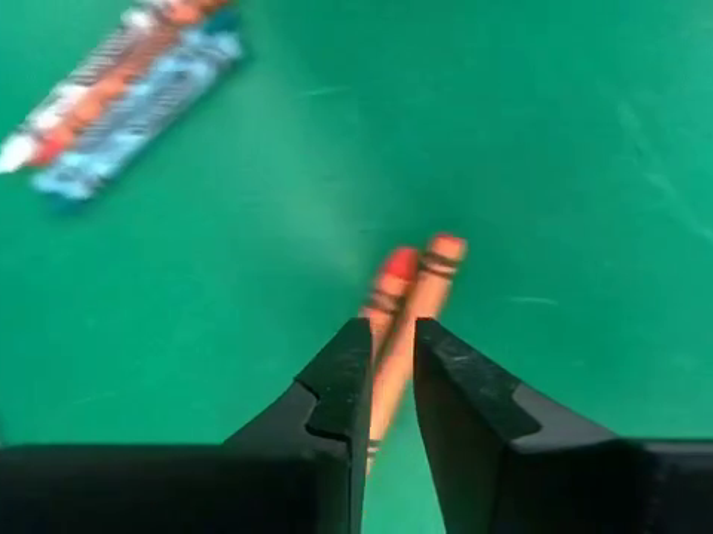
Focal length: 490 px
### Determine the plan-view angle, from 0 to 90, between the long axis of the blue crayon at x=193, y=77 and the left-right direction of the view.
38°.

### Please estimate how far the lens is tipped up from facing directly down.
10°.

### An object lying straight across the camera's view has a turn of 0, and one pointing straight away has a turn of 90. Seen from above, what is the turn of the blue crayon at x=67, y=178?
38°.

